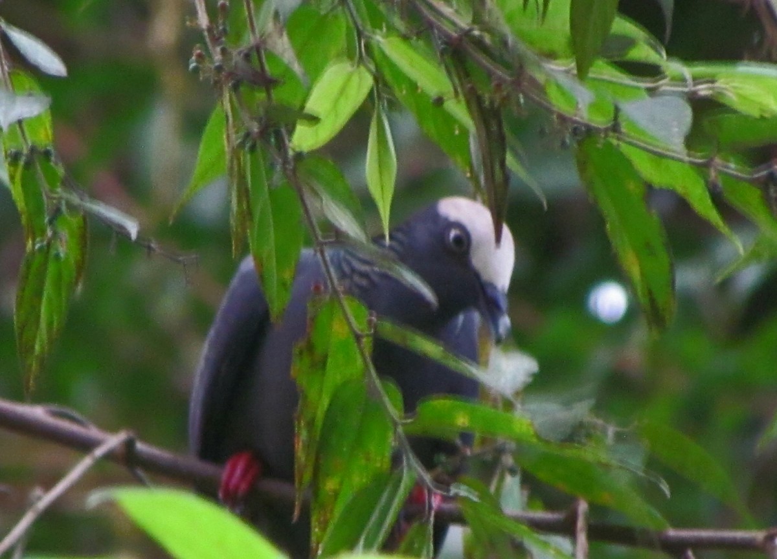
Query: Set the gripper width for the narrow pointed leaf at (322,376): how wide is it?
Result: roughly 2.6 cm
Query: depth of the narrow pointed leaf at (322,376)
Result: 72.6 cm from the camera.
